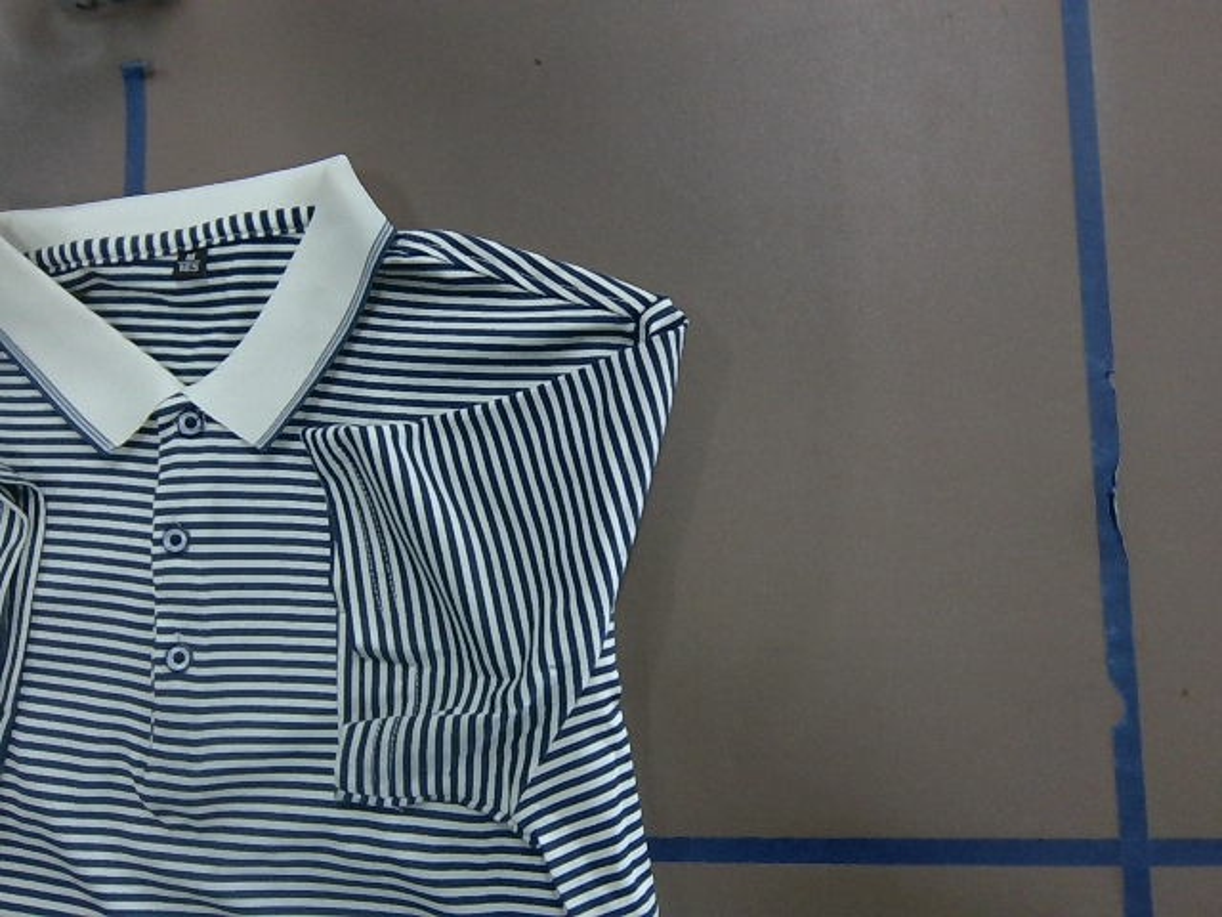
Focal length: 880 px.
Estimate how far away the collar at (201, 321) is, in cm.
39.3
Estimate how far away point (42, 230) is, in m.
0.383
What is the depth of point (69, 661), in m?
0.376
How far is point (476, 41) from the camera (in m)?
0.381
